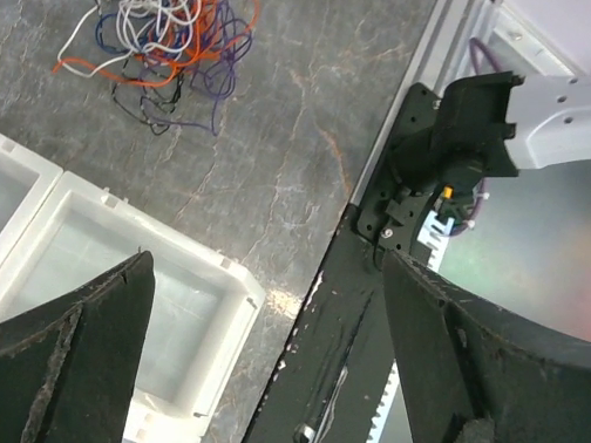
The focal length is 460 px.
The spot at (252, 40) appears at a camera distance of 44.8 cm.
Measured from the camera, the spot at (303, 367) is 42.7 cm away.
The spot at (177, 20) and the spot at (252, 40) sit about 7.8 cm from each other.
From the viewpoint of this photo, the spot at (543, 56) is 64.2 cm away.
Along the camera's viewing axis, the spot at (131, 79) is 38.9 cm out.
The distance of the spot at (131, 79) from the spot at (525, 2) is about 53.6 cm.
